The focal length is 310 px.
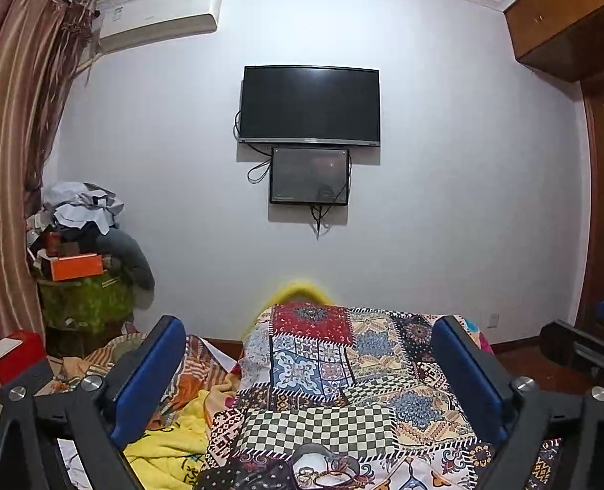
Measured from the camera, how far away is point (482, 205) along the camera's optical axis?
1584mm

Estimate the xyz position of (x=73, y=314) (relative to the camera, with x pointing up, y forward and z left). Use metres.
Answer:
(-0.362, 1.201, 1.150)

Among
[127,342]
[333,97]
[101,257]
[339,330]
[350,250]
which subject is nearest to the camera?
[339,330]

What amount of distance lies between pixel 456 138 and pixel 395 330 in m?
1.240

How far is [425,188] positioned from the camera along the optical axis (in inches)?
62.04

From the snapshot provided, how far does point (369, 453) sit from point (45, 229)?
1763mm

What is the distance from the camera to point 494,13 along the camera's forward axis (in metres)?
1.390

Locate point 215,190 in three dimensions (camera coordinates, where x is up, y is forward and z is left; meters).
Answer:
(0.290, 1.585, 0.467)

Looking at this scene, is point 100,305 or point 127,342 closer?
point 127,342

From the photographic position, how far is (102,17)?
138.3 cm

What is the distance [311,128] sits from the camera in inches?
57.94

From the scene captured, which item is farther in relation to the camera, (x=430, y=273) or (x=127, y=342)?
(x=430, y=273)

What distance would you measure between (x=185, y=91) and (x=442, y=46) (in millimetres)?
1576

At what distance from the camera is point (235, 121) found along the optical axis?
1.534 metres

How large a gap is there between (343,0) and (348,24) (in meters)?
0.195

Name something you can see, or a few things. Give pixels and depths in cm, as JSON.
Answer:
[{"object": "bed", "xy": [357, 360], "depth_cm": 78.4}, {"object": "cluttered stand", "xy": [83, 290], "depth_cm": 118.9}, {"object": "yellow blanket", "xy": [157, 455], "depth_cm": 39.3}, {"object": "TV", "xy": [310, 104], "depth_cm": 145.5}, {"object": "purple heart-shaped jewelry box", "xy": [323, 471], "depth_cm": 34.6}]

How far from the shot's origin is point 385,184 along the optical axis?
5.166 ft

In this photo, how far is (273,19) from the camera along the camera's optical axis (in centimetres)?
144.3
